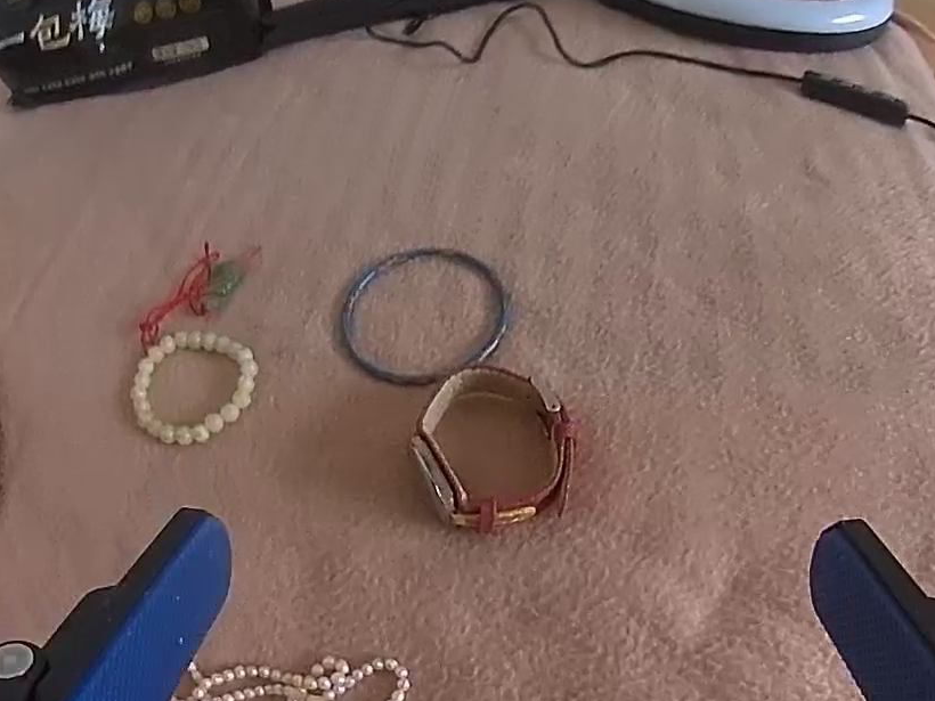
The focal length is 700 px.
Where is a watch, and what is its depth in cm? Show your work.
Position in the image: (454, 504)
Endpoints: (419, 468), (571, 421)
Size in pixels = sqrt((571 - 419)**2 + (468 - 421)**2) = 159 px
True size ~ 5.4 cm
Distance = focal length * true size / size in pixels = 700 * 5.4 / 159 = 23.8 cm
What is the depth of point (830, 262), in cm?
30.2
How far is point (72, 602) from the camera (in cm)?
21.6
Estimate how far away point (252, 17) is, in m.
0.431
